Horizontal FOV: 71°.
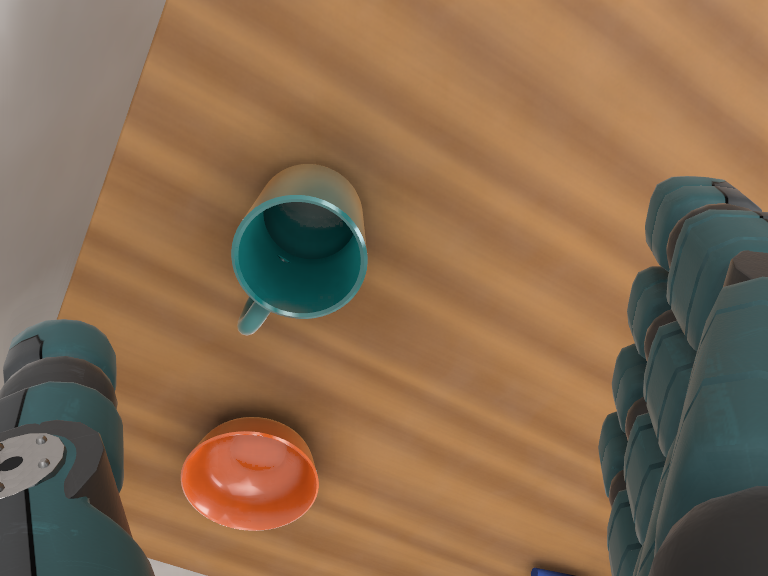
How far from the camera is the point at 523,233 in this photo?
0.357m

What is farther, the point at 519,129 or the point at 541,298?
the point at 541,298

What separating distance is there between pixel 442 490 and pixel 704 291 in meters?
0.397

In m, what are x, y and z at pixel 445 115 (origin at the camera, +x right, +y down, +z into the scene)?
(0.037, -0.103, 0.320)

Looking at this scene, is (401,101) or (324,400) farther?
(324,400)

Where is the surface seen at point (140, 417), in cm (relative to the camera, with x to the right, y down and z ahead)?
(-18.8, 10.0, 41.2)

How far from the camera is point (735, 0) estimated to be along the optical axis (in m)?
0.299

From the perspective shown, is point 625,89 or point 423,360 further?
point 423,360

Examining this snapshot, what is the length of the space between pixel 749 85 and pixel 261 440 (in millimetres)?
408

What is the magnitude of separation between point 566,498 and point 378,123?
1.187 feet

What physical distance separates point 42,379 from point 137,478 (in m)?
0.351

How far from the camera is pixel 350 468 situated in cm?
44.5

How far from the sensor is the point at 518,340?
395 millimetres

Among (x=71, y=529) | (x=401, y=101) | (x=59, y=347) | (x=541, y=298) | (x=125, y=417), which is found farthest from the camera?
(x=125, y=417)

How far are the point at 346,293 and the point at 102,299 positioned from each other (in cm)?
18.8

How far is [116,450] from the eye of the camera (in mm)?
127

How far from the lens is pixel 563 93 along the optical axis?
0.317 meters

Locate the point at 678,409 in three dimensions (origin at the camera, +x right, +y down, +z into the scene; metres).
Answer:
(0.063, 0.026, 0.115)

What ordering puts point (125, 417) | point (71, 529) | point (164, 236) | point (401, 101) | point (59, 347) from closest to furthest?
point (71, 529)
point (59, 347)
point (401, 101)
point (164, 236)
point (125, 417)

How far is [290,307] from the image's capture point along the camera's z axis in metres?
0.295

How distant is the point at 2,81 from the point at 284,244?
21.3cm

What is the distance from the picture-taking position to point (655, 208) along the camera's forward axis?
150 mm

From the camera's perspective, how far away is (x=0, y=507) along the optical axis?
9.4cm
